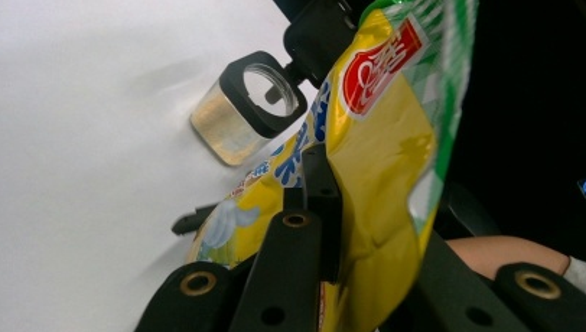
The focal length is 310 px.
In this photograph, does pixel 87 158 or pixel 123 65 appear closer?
pixel 87 158

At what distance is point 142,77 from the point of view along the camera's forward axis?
0.986 ft

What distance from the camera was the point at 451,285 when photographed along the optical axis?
0.055m

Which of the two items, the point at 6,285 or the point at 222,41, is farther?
the point at 222,41

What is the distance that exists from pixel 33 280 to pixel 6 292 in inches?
0.49

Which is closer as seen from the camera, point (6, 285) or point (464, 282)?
point (464, 282)

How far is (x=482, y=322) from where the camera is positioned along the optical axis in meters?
0.050

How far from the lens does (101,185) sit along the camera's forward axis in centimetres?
24.0

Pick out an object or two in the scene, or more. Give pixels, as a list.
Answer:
- pouch (381, 152)

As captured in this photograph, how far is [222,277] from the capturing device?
6.1 cm

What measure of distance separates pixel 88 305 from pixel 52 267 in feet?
0.110

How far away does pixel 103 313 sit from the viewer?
20.9 cm

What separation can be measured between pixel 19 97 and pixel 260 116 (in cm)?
17.5

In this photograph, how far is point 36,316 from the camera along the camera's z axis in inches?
7.43

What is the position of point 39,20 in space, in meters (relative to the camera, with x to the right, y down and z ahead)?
(-0.209, -0.120, 0.261)

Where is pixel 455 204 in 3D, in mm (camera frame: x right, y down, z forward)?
(235, 55, 447)

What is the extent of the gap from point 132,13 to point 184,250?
24.7 cm

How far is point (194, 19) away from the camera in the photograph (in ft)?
1.236
